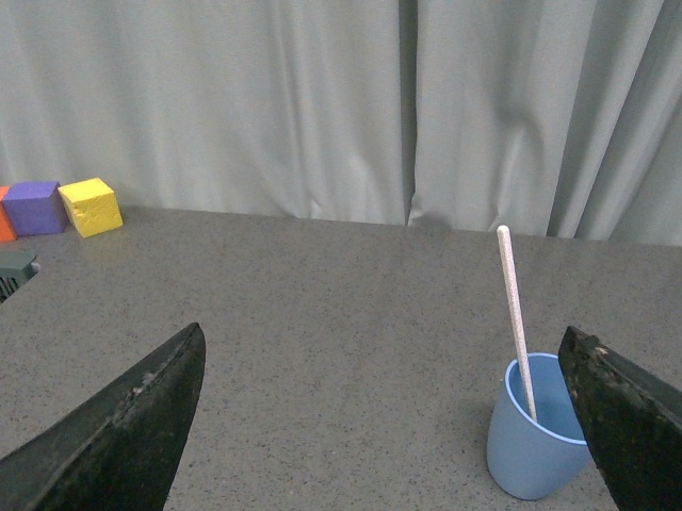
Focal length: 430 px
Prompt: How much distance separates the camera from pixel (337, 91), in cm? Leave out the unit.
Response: 59.5

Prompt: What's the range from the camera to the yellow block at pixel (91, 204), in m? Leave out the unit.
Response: 0.616

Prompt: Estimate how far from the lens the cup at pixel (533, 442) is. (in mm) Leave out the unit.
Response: 285

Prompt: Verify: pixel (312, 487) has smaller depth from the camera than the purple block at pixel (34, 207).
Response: Yes.

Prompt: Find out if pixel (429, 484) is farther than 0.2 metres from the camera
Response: Yes.

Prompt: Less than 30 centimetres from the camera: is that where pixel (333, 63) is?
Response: No.

